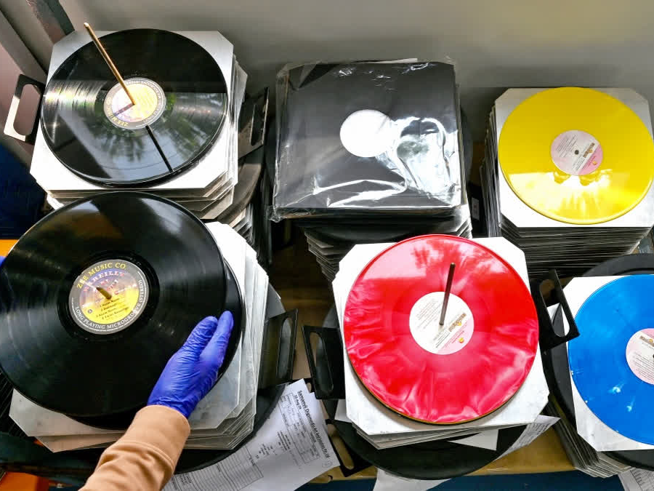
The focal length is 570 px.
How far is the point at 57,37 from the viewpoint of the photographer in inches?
52.6

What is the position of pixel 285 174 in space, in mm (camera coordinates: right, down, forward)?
(-90, -152, 1237)

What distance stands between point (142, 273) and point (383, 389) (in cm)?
47

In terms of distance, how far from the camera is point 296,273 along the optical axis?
1.69 metres

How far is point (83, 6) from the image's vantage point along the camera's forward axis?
133 cm

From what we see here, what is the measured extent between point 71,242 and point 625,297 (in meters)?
1.12

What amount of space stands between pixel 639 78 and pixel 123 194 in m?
1.35

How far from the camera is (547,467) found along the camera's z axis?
1423 mm

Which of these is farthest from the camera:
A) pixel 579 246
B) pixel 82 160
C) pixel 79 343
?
pixel 579 246

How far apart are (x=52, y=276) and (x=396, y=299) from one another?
620mm

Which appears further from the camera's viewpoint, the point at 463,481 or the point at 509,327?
the point at 463,481

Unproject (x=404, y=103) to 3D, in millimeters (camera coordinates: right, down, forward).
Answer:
(173, -317, 1273)

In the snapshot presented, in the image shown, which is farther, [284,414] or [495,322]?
[284,414]

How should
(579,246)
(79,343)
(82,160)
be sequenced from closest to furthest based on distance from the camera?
(79,343) < (82,160) < (579,246)

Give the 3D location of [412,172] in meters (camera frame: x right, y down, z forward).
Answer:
(0.18, -0.16, 1.21)

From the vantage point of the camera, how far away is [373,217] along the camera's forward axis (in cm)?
125

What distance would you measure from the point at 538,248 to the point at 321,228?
55 centimetres

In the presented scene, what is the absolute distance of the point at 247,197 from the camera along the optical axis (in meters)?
1.31

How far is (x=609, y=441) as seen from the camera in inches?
44.4

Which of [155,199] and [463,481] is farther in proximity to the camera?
[463,481]

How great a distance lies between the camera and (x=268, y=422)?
132 cm

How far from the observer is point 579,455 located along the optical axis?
1.35 m

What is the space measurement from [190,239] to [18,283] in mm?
304
